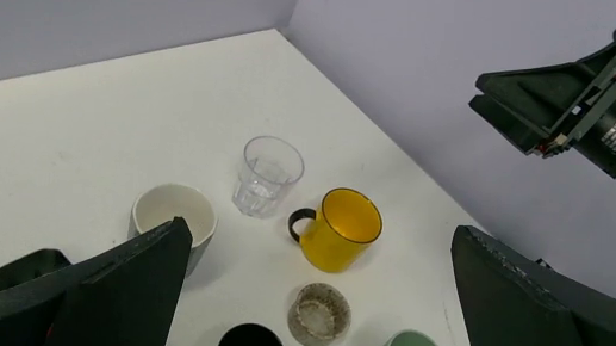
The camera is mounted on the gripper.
**Question:** Does the yellow mug measure less than 0.06 meters in width?
**Answer:** No

**Question:** In the picture, does the path from the beige-brown cup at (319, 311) to the yellow mug go down or up?
**Answer:** Up

**Question:** Hey, can you tell me if the beige-brown cup is wider than 0.047 meters?
**Answer:** Yes

